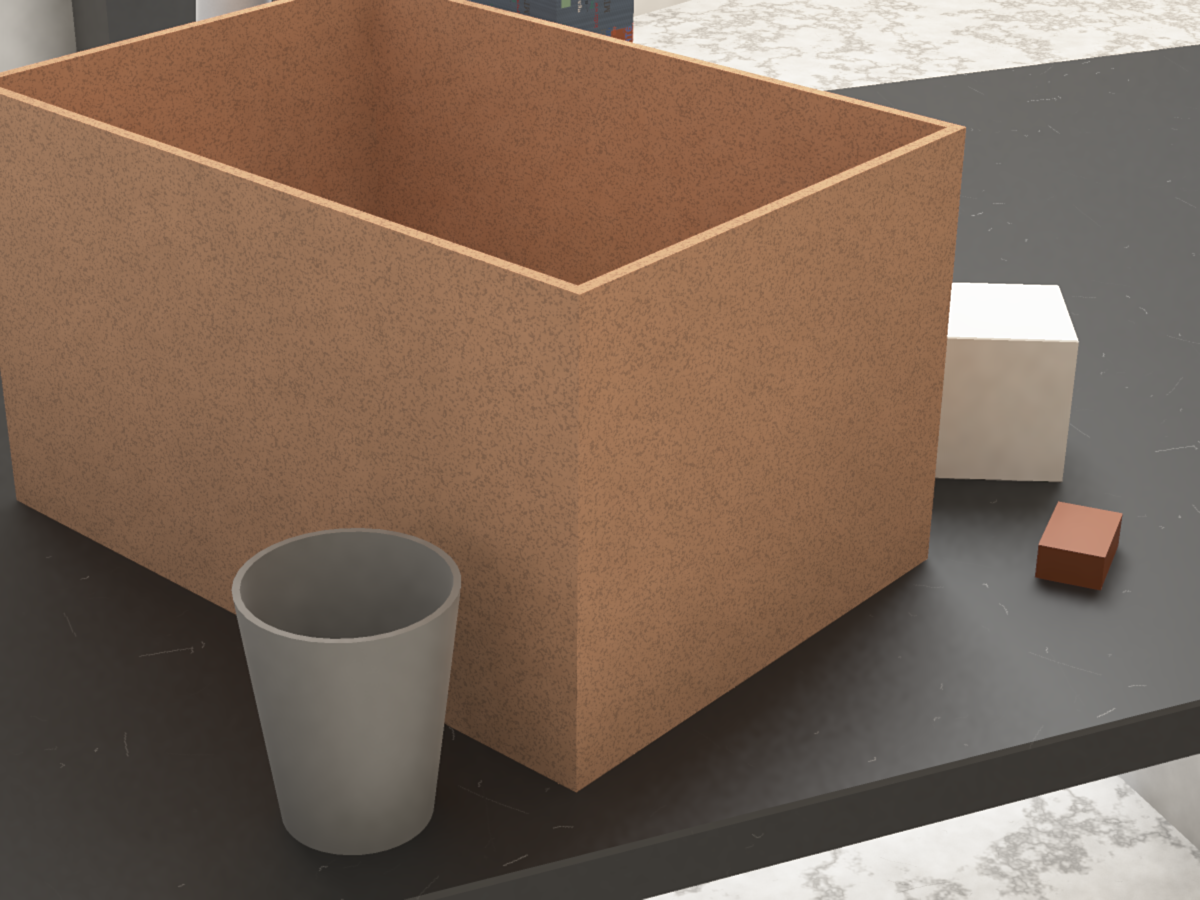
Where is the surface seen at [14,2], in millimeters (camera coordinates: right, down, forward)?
(-948, -725, 3557)

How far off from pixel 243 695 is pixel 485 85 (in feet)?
1.218

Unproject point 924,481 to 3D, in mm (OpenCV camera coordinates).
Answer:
(155, 15, 1047)

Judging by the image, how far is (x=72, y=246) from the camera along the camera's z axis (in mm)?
1007

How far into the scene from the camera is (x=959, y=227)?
147.9cm

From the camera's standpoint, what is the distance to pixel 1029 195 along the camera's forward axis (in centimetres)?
153.6

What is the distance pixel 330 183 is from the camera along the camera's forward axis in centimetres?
121.2

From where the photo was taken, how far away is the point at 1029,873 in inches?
81.36

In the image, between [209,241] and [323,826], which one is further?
[209,241]

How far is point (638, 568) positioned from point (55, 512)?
0.359m

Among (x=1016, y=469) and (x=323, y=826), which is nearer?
(x=323, y=826)

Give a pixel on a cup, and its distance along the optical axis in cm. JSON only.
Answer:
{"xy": [354, 692], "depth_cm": 81.3}

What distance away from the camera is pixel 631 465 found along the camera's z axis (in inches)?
33.74

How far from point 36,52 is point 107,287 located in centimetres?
277.3

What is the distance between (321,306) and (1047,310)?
42.5 cm

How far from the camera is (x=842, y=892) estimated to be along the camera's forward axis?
6.687 feet

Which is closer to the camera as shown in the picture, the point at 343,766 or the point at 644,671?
the point at 343,766

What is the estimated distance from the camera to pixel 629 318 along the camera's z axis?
82.7cm
